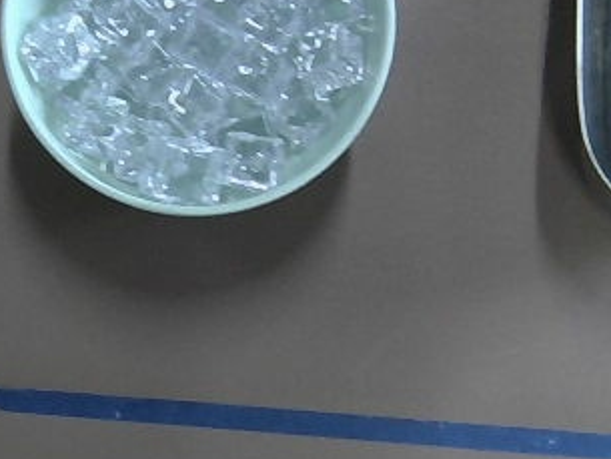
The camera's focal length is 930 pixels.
point column 179, row 437 distance from viewpoint: 35.8cm
point column 509, row 75 camera distance: 38.9cm
point column 181, row 297 camera range: 36.6cm
point column 163, row 369 camera distance: 36.1cm
distance from camera to point column 127, row 59: 33.9cm
point column 121, row 207 camera depth: 36.9cm
depth of point column 235, row 411: 36.2cm
